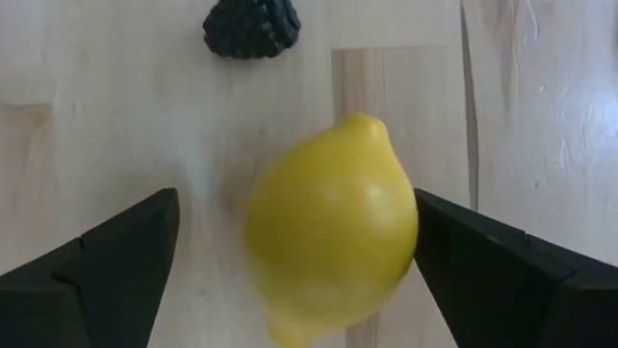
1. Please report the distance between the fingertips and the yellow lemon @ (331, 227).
About 0.030 meters.
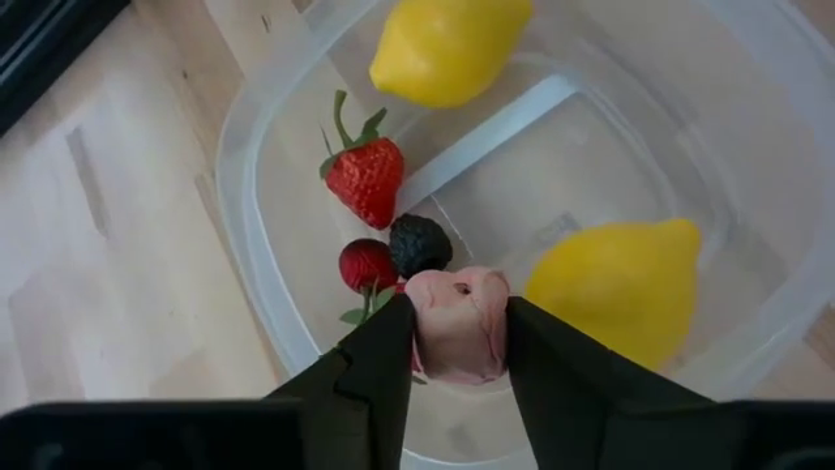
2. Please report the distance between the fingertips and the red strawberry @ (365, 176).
About 0.074 meters.
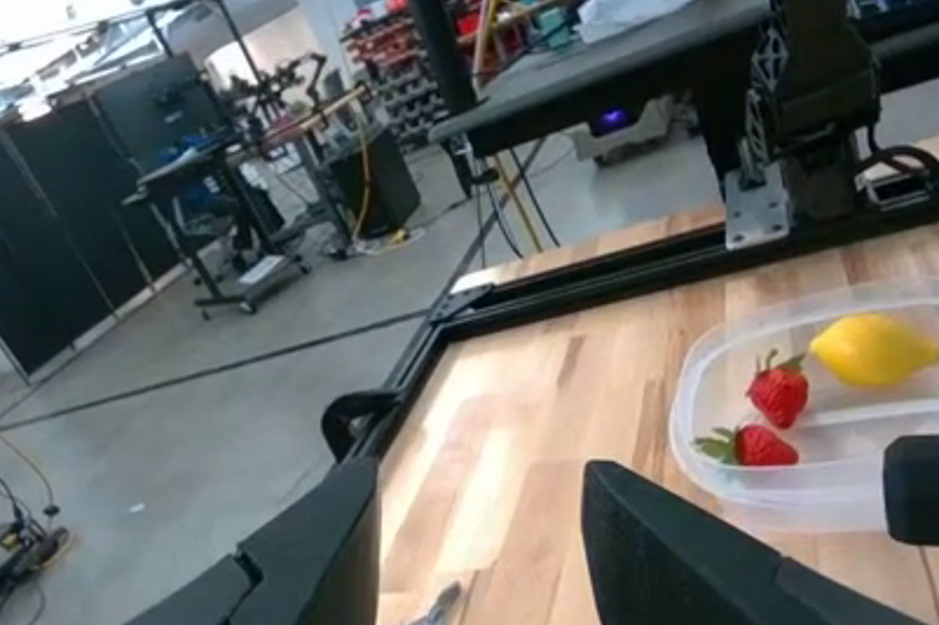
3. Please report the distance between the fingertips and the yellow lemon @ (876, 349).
About 0.415 meters.
